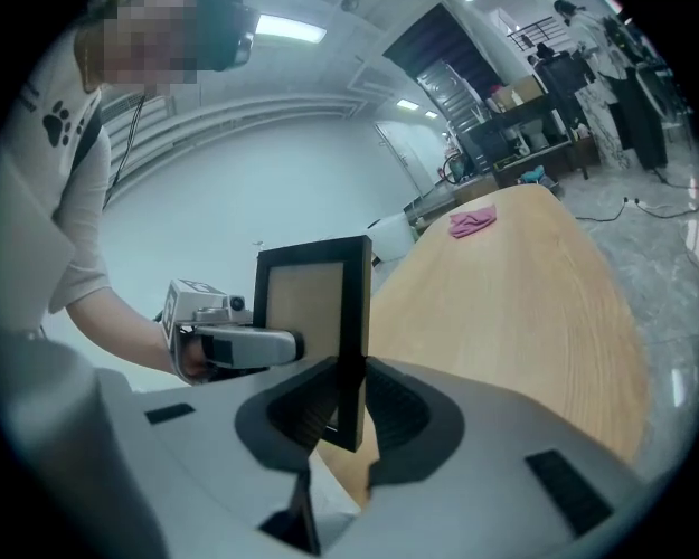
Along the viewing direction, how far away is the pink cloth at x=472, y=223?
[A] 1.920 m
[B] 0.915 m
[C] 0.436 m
[C]
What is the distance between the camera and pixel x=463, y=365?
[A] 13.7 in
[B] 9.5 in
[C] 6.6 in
[C]
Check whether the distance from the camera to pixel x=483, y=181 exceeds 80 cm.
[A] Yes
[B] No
[A]
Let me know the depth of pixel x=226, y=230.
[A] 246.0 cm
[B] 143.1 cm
[B]
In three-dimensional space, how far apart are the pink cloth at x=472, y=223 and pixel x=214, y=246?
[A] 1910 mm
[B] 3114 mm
[A]
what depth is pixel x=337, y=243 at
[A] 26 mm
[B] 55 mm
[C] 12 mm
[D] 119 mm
[D]
